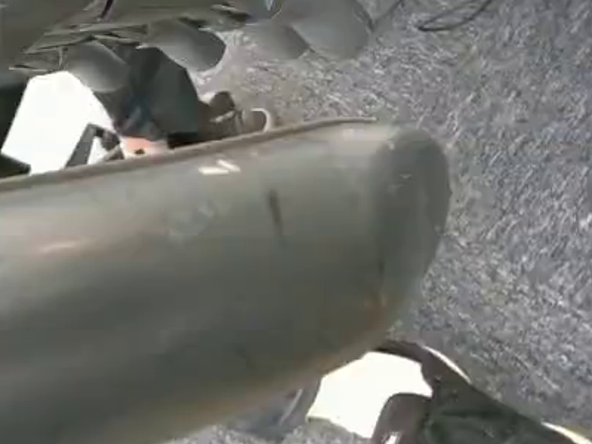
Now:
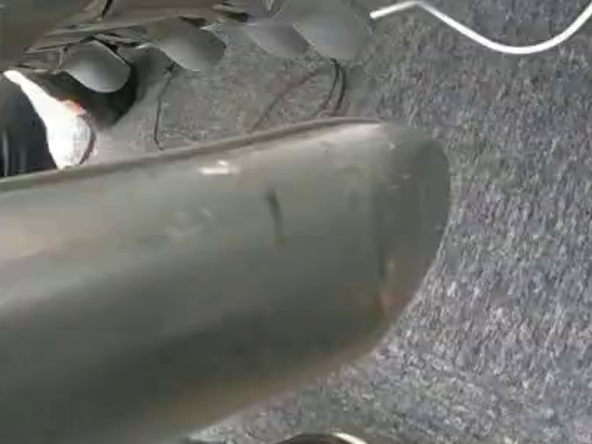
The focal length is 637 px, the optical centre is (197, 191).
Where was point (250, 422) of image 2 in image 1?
hidden
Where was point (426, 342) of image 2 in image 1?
[543, 272]
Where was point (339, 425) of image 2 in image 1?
[426, 338]
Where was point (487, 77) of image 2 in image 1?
out of view
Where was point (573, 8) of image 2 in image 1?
out of view
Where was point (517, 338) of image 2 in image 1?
out of view
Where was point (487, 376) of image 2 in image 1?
out of view
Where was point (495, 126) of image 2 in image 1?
out of view
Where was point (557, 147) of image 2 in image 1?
out of view
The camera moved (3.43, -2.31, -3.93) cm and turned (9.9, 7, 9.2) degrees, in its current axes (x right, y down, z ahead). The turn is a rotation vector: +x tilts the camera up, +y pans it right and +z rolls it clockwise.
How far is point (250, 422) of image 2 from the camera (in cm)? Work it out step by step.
Match in image 1: hidden, so can't triangulate
Depth by eye ≈ 78.6 cm
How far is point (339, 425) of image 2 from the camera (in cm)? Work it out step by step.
Match in image 1: (426, 338)
Lens distortion: small
Without the rotation = (426, 338) rotated by (-9.9, -7, -9.2) degrees = (380, 417)
Disparity in x = 380 − 339 = 41 px
Pixels from centre = 380 − 197 = 183 px
Depth = (focal length × move right − pixels from centre × move ahead) / disparity = (637 × 3.43 − 183 × (-3.93)) / 41 = (2184.91 − (-719.19)) / 41 = 2904.1 / 41 = 70.8 cm
